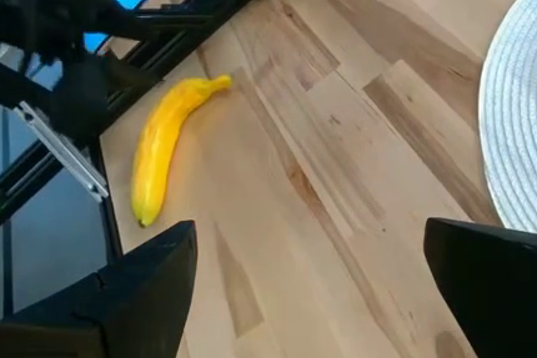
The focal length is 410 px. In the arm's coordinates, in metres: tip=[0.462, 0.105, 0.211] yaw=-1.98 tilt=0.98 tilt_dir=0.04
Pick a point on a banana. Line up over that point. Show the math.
Banana: at (190, 92)
Spot straight below the gripper: (463, 320)
Offset right in the picture ≈ -0.237 m
Offset up in the picture ≈ 0.256 m
Picture right, in the arm's axes = (cos(yaw), sin(yaw)) = (cos(-1.98), sin(-1.98)) = (-0.398, -0.917)
Picture up, in the arm's axes = (-sin(yaw), cos(yaw)) = (0.917, -0.398)
Move = offset right * picture right + offset up * picture up = -0.237 * (-0.398, -0.917) + 0.256 * (0.917, -0.398) = (0.329, 0.115) m
Goal = tip + move = (0.462, 0.105) + (0.329, 0.115) = (0.791, 0.220) m
Distance to move = sqrt(0.329^2 + 0.115^2) = 0.349 m
Lined up to begin with (within 0.02 m)? 0.349 >= 0.02, so no
